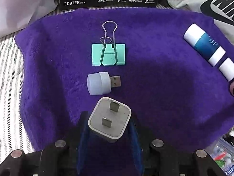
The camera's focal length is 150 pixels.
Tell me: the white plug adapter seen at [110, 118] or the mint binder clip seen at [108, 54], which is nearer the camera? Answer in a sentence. The nearer one is the white plug adapter.
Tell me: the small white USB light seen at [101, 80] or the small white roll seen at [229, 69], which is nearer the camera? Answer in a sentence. The nearer one is the small white USB light.
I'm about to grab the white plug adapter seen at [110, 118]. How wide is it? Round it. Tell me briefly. About 3 cm.
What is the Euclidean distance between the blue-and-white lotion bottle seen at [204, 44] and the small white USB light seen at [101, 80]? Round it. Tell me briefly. Just about 18 cm.
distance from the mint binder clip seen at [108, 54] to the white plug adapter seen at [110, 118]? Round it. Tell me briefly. Looks like 10 cm.
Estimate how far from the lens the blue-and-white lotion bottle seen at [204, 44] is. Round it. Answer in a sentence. I'd estimate 20 cm.
